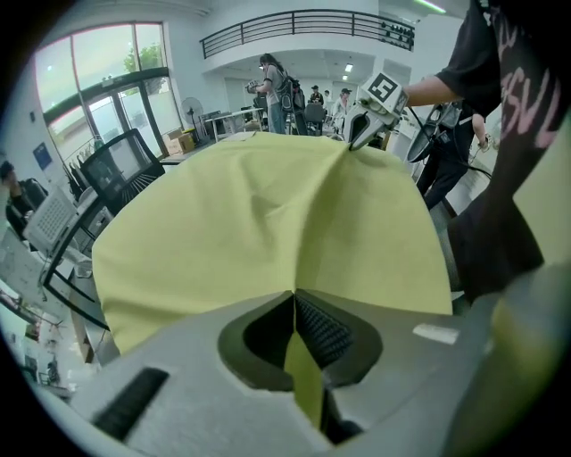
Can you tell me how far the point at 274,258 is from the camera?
0.15m

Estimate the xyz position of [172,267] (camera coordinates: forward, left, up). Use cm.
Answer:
(13.7, 15.1, -5.4)

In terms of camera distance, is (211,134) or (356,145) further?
(211,134)

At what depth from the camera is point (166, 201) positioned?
225 millimetres

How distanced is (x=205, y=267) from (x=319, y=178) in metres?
0.24

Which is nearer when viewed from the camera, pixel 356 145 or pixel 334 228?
pixel 334 228

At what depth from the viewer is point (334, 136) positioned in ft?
9.52

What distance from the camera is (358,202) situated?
0.22 m

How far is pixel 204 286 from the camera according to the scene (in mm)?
128

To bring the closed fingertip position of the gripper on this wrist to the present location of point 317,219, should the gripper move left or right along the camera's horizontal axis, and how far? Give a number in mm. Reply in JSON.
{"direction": "right", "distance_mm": 29}

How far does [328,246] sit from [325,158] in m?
0.26

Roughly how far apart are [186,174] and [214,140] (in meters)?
4.48

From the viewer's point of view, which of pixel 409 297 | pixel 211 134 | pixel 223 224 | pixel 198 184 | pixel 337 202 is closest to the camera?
pixel 409 297

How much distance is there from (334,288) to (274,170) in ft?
0.84

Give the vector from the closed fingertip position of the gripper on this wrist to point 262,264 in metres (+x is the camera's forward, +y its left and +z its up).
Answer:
(0.037, 0.039, 0.009)

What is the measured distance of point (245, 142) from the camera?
16.89 inches

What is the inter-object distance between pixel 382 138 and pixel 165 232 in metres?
3.95

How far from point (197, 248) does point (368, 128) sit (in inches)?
16.48

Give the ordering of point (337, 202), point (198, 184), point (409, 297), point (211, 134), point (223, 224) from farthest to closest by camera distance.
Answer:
point (211, 134)
point (198, 184)
point (337, 202)
point (223, 224)
point (409, 297)

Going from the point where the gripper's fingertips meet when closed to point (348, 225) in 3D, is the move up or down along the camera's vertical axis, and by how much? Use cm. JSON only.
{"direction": "up", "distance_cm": 5.3}

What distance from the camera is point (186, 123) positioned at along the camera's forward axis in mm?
2955

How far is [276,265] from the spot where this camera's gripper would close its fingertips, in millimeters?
44

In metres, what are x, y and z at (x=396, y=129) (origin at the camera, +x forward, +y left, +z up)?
(1.879, -2.045, 1.848)

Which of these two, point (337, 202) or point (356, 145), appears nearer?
point (337, 202)

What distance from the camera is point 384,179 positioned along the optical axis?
10.46 inches

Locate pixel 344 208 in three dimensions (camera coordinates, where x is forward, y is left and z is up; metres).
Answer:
(0.208, -0.087, 0.027)

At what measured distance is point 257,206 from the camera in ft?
0.70
